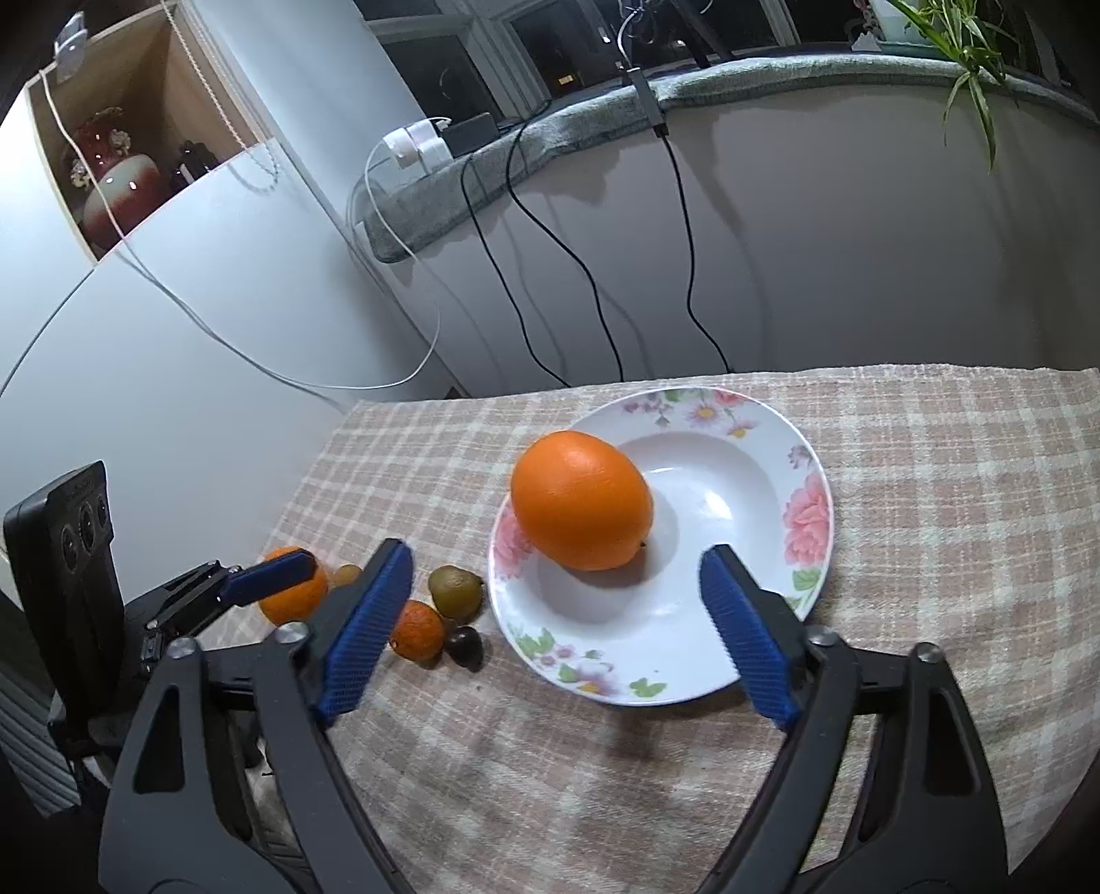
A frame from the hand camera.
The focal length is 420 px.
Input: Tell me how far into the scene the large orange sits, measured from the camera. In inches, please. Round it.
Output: 7
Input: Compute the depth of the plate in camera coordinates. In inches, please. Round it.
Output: 6
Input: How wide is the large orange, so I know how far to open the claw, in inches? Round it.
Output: 3
